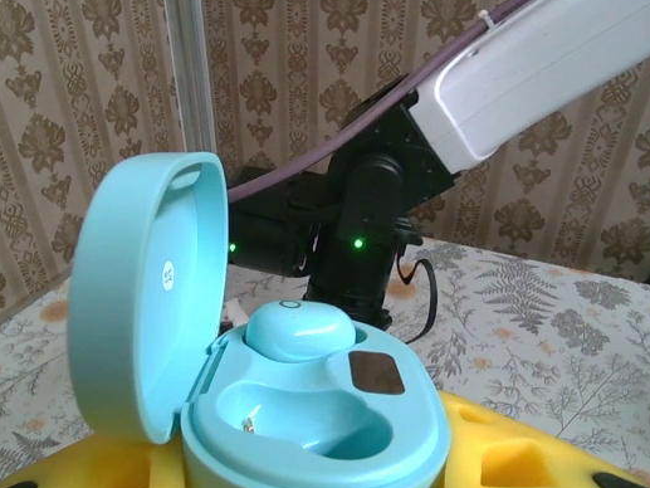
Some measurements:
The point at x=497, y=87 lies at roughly 25.9 cm from the camera.
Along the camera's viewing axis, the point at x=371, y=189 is 27.9 cm out.
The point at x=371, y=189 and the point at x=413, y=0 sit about 45.7 cm from each other.
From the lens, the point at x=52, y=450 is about 40.9 cm away.
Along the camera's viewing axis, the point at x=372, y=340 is 9.3 cm out.
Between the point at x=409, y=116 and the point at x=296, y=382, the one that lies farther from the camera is the point at x=409, y=116.
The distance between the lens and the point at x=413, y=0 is 62.9 cm.
